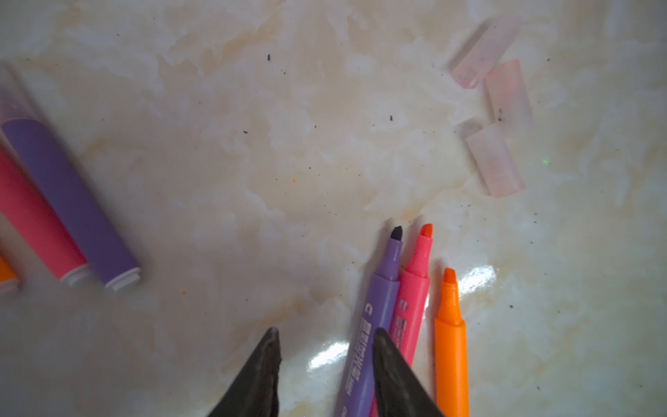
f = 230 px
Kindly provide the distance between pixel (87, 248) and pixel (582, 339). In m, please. approx 0.27 m
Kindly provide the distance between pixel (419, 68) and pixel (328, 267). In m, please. approx 0.12 m
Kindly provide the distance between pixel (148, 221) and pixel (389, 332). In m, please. approx 0.14 m
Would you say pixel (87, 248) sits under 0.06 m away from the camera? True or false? false
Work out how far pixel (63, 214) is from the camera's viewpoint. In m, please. Depth: 0.12 m.
